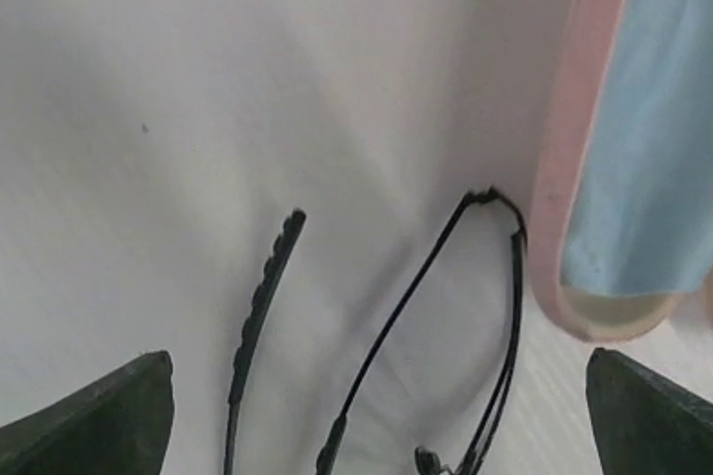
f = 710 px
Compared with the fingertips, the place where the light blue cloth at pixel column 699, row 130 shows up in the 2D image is higher.
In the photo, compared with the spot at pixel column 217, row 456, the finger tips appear higher.
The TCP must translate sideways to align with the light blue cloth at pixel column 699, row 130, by 68mm to the right.
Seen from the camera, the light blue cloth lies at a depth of 150mm.
